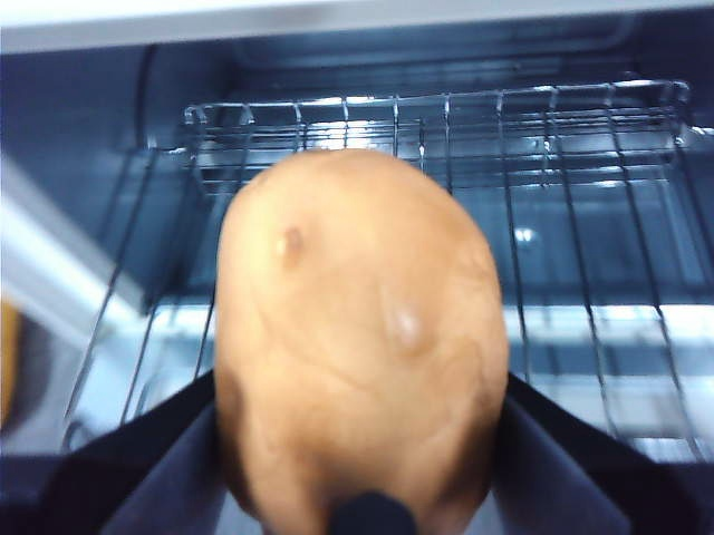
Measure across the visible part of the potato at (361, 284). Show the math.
Physical size: about 5.8 cm
Edges: (361, 149), (361, 493)
Size in the image = 493 - 149 = 344 px
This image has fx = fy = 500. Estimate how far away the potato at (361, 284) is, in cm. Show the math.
Distance = focal length * physical size / size in the image = 500 * 5.8 / 344 = 8.4 cm
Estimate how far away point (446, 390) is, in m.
0.08
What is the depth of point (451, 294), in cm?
8.5
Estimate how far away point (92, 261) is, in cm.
19.0
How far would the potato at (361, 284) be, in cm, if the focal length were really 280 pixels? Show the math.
Distance = focal length * physical size / size in the image = 280 * 5.8 / 344 = 4.7 cm
